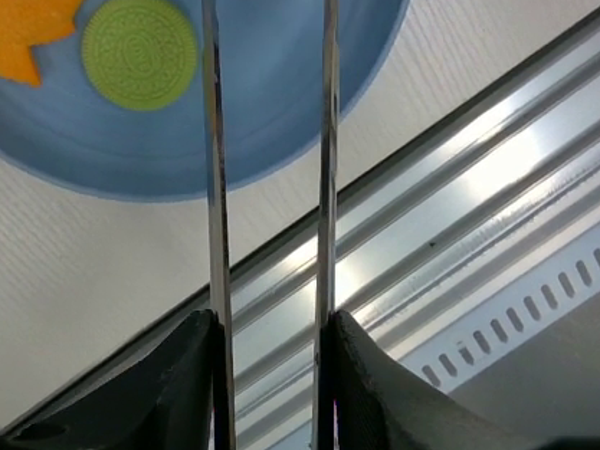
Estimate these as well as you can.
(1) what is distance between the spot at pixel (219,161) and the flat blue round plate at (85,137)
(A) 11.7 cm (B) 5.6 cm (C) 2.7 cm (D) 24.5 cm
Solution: B
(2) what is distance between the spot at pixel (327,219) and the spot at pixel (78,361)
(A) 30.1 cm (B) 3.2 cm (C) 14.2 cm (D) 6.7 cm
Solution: C
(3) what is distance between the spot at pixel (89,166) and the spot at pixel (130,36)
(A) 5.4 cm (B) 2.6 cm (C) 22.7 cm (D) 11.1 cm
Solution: A
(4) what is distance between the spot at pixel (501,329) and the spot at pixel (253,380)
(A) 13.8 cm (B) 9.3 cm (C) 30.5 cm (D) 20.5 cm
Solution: A
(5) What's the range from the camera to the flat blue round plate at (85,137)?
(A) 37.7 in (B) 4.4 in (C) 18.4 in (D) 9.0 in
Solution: D
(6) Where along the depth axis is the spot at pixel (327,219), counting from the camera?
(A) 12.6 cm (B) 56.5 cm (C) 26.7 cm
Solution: C
